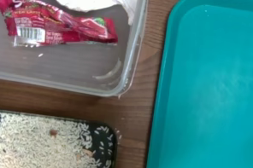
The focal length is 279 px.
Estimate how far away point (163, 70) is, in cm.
35.9
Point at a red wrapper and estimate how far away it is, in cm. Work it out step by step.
Location: (57, 27)
Endpoints: (4, 20), (114, 25)
Apparent size = sqrt((114 - 4)^2 + (25 - 20)^2) = 110 px
Actual size ≈ 13.0 cm
Depth = focal length * actual size / apparent size = 279 * 13.0 / 110 = 33.0 cm
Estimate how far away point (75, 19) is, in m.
0.322
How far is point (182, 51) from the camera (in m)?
0.364
